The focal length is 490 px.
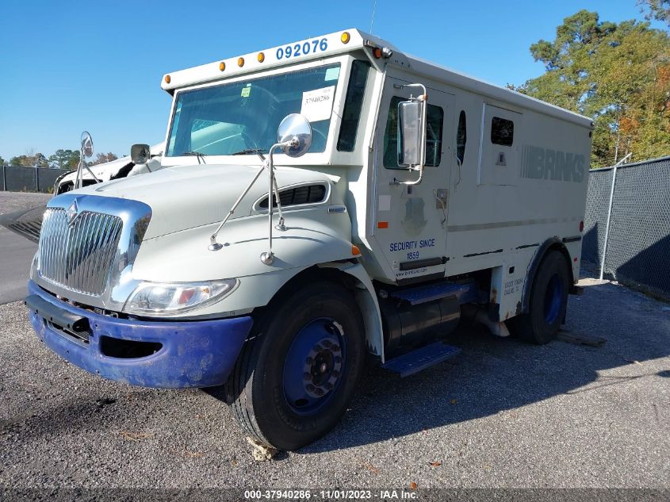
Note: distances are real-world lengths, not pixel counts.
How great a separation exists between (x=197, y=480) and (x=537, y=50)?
163 feet

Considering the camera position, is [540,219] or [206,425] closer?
[206,425]

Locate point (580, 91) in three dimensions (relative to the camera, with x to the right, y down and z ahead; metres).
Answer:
(13.25, -8.62, 26.56)

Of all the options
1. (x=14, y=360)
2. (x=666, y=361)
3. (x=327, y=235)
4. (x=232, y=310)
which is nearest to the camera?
(x=232, y=310)

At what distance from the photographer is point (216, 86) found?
4.47m

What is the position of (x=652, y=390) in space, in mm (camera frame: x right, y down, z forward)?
(3077, 1354, 4766)

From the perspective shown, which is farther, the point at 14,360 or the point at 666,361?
the point at 666,361

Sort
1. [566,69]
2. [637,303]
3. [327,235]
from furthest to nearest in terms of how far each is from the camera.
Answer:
[566,69]
[637,303]
[327,235]

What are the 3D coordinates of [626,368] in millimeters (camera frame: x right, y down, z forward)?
(3204, 1289, 5395)

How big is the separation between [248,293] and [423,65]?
2.53 meters

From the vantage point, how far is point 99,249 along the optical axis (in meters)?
3.01

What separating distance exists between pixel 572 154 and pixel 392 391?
4371 mm

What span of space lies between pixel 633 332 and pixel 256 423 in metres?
5.98

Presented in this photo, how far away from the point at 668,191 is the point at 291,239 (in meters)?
8.69

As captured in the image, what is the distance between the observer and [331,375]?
11.7 feet

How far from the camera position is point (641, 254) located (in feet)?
31.7

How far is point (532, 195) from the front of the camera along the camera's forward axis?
5.87 metres

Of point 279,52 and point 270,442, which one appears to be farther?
point 279,52

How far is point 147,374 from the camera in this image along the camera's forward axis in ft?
9.29

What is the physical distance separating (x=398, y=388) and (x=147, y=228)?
268 cm

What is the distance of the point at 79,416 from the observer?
3.67 metres

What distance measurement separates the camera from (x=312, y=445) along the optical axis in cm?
346

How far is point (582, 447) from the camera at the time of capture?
3633 millimetres
